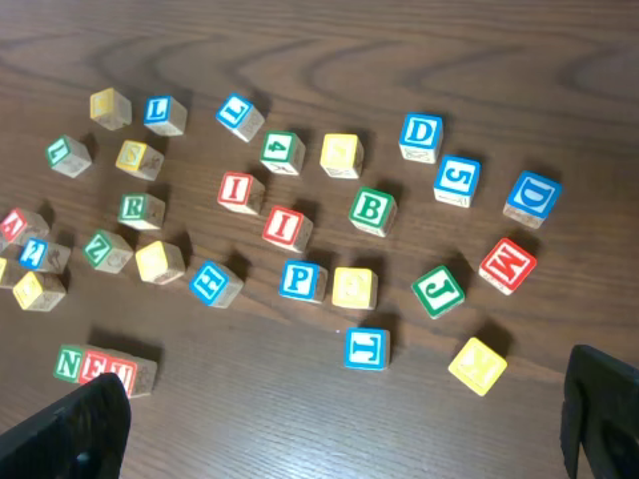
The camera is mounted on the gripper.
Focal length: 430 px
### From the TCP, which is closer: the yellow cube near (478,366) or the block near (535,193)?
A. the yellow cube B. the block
A

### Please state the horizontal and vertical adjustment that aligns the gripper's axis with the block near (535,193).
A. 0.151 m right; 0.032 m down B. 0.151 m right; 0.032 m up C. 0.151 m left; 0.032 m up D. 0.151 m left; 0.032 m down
A

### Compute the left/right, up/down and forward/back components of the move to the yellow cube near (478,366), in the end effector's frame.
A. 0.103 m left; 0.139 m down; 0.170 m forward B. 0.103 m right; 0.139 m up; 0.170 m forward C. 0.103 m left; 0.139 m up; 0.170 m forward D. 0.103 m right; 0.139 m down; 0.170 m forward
D

